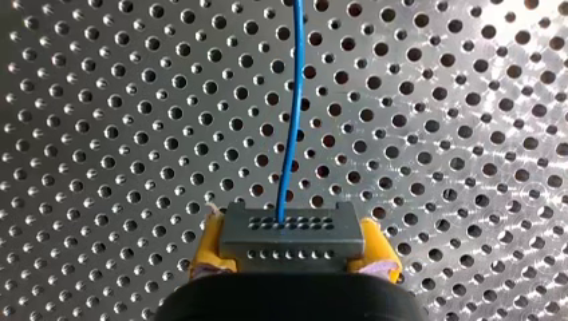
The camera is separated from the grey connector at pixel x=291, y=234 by 0.119 metres.
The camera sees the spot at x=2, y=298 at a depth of 0.288 metres.
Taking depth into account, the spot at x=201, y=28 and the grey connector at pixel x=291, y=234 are 0.180 metres apart.
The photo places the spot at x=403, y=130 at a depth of 0.252 metres.
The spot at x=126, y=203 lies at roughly 0.272 metres from the camera.
